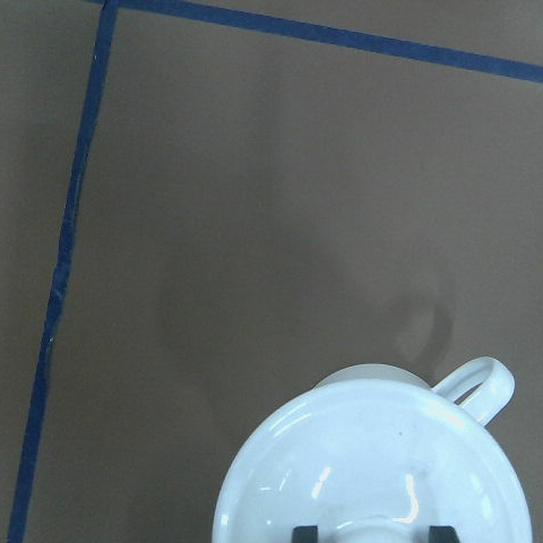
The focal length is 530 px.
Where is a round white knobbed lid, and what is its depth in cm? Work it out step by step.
Location: (368, 458)
Opposite edges: (240, 450), (501, 450)
Apparent size = 501 - 240 = 261 px
Real size ≈ 9.2 cm
Distance from the camera = focal length × real size / apparent size = 530 × 9.2 / 261 = 18.7 cm
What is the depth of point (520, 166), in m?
0.31
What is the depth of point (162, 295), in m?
0.31
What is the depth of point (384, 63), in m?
0.31
